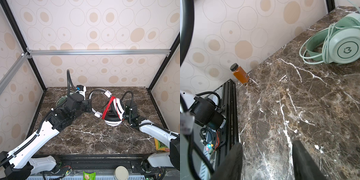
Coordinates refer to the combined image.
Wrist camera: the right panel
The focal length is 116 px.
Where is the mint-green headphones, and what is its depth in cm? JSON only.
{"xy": [349, 49], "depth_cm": 33.2}
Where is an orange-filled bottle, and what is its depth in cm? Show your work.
Location: (239, 74)
Edge pixels: (232, 65), (247, 82)
Size in the image = sqrt((247 - 232)^2 + (82 - 65)^2) = 23 px
Physical size ≈ 11.4 cm
Distance from the camera = focal length * physical size / size in the image = 116 * 11.4 / 23 = 57.5 cm
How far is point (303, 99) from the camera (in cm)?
36.8
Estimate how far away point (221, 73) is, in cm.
71.9
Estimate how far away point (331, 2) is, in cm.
64.8
